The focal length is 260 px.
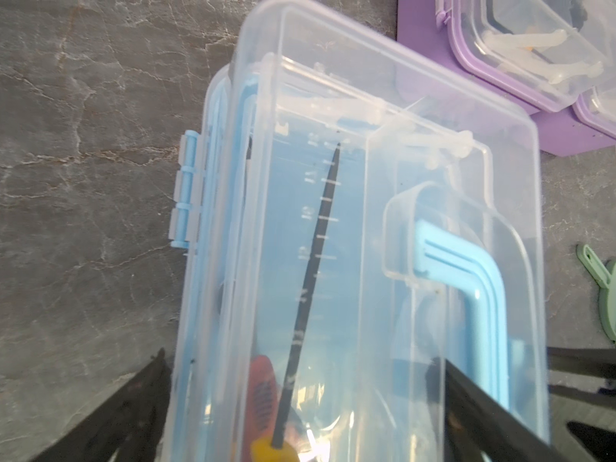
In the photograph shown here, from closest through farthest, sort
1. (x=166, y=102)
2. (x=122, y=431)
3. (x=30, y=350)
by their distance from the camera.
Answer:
(x=122, y=431)
(x=30, y=350)
(x=166, y=102)

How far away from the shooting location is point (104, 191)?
0.493 feet

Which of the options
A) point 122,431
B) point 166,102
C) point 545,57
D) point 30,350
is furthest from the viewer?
point 545,57

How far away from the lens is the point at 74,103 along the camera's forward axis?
0.481 ft

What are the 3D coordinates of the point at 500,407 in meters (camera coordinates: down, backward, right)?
(0.044, -0.074, 0.051)

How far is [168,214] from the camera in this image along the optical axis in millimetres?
165

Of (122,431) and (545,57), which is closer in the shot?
(122,431)

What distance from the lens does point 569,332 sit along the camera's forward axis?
0.366 metres

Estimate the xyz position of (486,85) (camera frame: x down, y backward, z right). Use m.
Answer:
(-0.118, -0.232, 0.152)

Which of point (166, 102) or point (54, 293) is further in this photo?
point (166, 102)

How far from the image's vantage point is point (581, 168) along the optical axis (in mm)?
424

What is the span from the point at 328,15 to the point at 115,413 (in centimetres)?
12.7

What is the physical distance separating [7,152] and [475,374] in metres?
0.237

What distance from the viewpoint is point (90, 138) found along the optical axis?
0.149 meters

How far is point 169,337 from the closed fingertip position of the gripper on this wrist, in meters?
0.106

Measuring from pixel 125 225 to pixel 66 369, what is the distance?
0.266ft

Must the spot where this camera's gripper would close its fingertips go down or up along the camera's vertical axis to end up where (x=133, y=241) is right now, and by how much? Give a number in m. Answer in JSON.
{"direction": "up", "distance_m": 0.043}

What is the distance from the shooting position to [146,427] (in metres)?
0.079

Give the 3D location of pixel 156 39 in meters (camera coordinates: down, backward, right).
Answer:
(-0.123, -0.169, -0.105)

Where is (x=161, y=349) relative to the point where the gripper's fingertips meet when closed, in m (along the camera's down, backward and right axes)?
(0.020, -0.062, -0.086)

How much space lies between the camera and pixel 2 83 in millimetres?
133

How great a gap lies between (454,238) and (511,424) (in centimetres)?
4.6

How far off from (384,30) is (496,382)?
0.297 metres

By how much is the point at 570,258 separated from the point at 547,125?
0.631 feet

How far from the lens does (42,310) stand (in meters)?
0.134

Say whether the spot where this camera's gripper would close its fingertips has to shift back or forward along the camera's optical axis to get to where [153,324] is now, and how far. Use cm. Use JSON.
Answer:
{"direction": "forward", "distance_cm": 6.1}

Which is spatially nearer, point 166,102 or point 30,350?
point 30,350
